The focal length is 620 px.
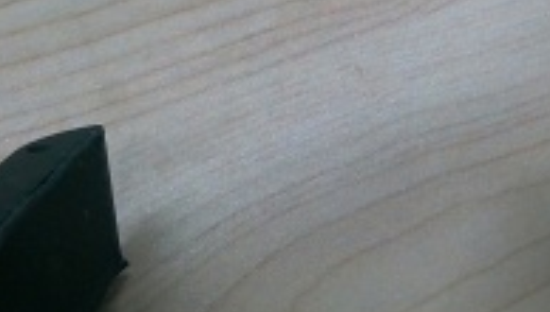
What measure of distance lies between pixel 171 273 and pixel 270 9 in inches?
2.18

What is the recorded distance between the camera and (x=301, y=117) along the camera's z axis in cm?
11.3

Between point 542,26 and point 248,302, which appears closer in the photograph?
point 248,302

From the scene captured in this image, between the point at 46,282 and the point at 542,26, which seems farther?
the point at 542,26

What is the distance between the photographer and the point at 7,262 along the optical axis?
0.067 meters

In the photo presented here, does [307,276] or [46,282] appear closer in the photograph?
[46,282]

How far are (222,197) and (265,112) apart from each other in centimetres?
1.8

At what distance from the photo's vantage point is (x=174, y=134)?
0.112 metres

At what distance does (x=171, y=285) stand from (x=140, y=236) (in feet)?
0.033

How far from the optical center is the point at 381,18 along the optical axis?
122 millimetres

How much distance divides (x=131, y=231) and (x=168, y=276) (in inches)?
0.41

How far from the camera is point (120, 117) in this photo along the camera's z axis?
114mm

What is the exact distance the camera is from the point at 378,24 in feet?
0.397

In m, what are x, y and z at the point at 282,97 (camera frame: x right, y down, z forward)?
(0.001, -0.011, 0.115)

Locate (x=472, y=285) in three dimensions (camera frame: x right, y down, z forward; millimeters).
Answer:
(32, 21, 97)

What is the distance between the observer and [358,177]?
107 mm

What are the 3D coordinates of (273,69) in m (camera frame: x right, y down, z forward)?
(0.000, -0.016, 0.117)

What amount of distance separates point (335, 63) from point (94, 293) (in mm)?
60

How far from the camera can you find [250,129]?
112mm

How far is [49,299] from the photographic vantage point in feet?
0.246

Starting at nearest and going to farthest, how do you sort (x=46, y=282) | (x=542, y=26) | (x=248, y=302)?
(x=46, y=282) → (x=248, y=302) → (x=542, y=26)

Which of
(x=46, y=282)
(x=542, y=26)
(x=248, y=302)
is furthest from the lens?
(x=542, y=26)
